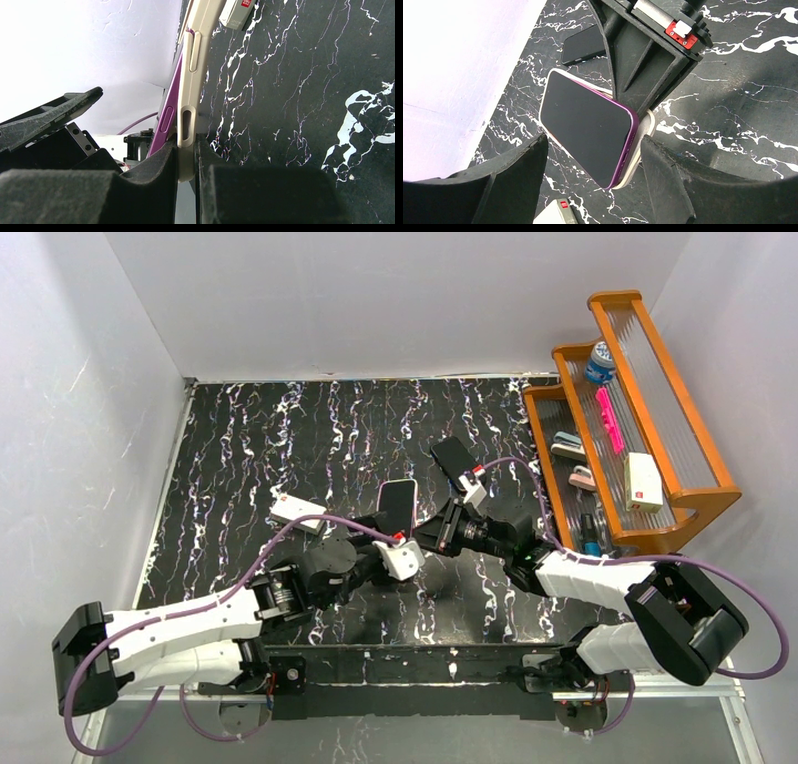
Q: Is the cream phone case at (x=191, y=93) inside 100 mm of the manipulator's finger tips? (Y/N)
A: Y
